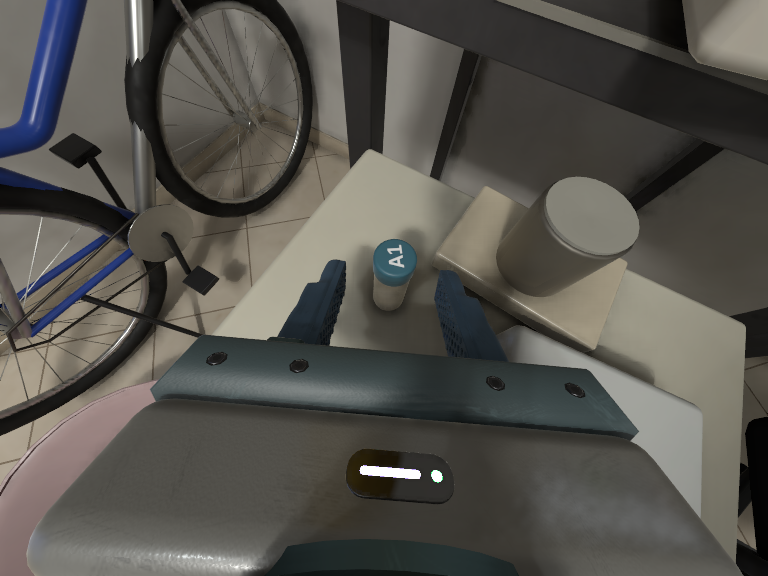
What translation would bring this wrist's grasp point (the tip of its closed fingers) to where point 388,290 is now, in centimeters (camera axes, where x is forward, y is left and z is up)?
(-0.3, 0.2, -0.6)

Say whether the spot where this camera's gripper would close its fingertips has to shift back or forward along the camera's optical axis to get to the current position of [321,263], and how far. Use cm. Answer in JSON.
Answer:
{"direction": "forward", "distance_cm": 4.6}

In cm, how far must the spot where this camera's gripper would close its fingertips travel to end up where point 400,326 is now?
4.5

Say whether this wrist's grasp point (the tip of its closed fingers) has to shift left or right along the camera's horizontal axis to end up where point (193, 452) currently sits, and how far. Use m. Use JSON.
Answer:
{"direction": "left", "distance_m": 0.039}

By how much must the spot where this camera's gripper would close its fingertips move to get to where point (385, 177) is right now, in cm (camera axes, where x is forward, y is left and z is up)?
(8.1, 0.3, 9.4)

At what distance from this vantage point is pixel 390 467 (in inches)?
1.95

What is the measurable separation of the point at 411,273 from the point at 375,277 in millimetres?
24

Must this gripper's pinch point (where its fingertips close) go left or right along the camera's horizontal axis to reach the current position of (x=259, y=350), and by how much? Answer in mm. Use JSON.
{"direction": "left", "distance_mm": 38}

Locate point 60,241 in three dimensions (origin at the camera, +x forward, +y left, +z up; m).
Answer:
(0.782, 0.920, 0.132)

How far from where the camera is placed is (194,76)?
878 millimetres

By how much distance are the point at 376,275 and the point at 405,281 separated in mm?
16

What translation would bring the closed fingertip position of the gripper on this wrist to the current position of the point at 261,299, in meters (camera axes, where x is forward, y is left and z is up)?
(0.033, 0.092, -0.013)

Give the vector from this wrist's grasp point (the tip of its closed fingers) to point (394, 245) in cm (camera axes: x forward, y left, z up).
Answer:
(-1.6, -0.1, 1.8)

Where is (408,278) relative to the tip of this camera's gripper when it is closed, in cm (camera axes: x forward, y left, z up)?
(-1.4, -0.9, 0.0)

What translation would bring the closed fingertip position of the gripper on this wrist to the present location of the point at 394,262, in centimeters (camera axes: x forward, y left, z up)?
(-2.0, -0.1, 0.8)

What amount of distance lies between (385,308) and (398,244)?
0.193 feet

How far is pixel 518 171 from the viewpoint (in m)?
0.803

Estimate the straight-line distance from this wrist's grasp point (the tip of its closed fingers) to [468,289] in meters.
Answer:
0.074

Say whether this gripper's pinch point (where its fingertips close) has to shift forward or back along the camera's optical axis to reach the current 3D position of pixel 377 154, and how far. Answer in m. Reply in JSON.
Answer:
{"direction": "forward", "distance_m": 0.091}

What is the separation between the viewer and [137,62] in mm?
503
